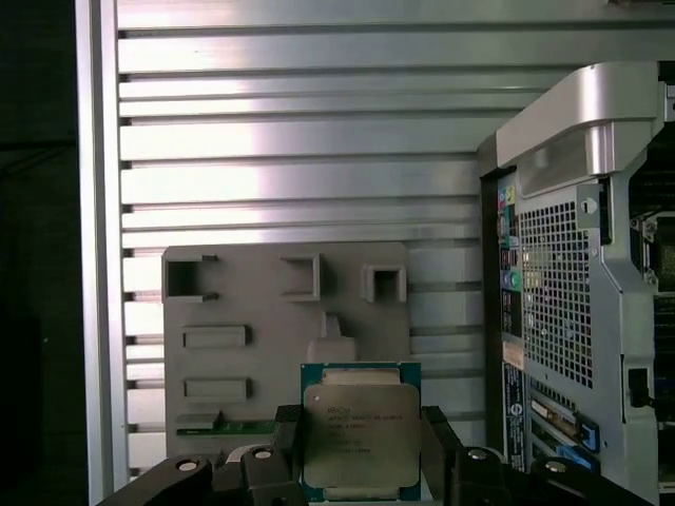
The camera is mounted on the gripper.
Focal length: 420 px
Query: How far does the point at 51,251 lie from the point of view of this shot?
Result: 1.204m
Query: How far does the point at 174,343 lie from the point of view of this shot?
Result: 0.370m
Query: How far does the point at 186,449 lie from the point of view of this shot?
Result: 0.368m
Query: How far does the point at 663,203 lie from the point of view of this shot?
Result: 0.361m
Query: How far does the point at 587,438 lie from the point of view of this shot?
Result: 0.239m
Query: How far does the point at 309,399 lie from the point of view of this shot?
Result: 0.151m
